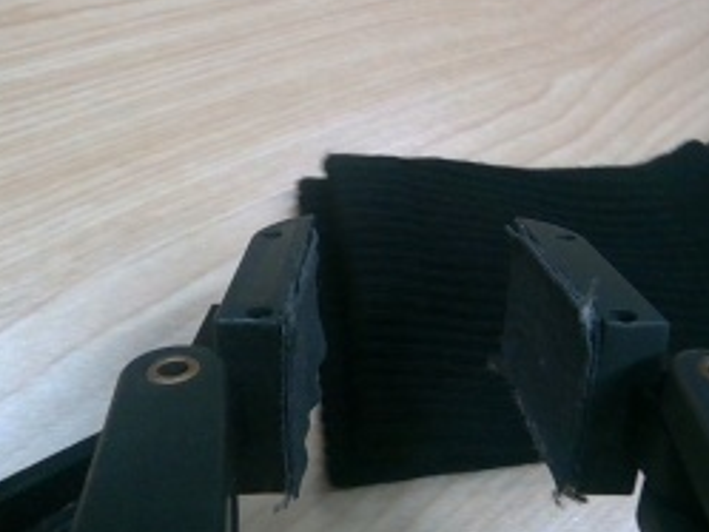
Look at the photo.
Is the spot at pixel (345, 15) nearer the camera than the spot at pixel (257, 120), or is it the reverse?
The spot at pixel (257, 120)

Distance of the spot at pixel (61, 274) from the lens?
14 centimeters

Which has the larger distance to the camera, the spot at pixel (175, 186) or the spot at pixel (696, 524)?
The spot at pixel (175, 186)

